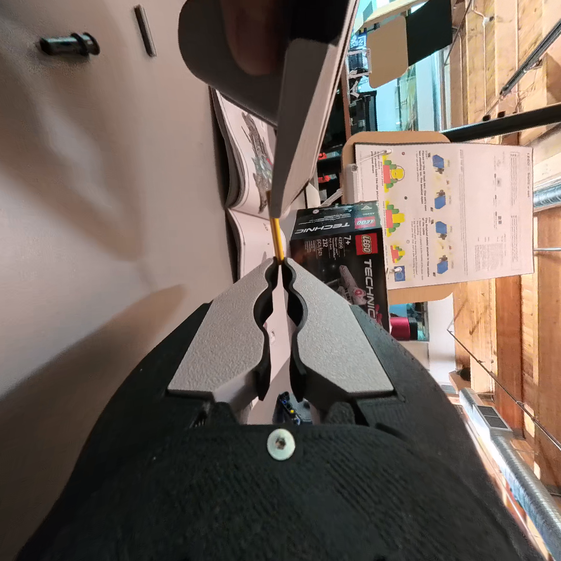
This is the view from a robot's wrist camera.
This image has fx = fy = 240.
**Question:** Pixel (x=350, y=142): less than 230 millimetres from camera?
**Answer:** No

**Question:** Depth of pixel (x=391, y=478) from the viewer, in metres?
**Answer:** Estimated at 0.045 metres.

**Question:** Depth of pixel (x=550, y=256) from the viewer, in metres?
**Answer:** About 3.302 metres from the camera.

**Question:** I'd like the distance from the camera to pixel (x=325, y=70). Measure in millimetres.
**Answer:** Its depth is about 74 millimetres.

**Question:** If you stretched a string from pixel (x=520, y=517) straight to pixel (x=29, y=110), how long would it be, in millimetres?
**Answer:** Roughly 6962 millimetres in a straight line.

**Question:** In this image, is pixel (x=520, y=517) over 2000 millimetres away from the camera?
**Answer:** Yes

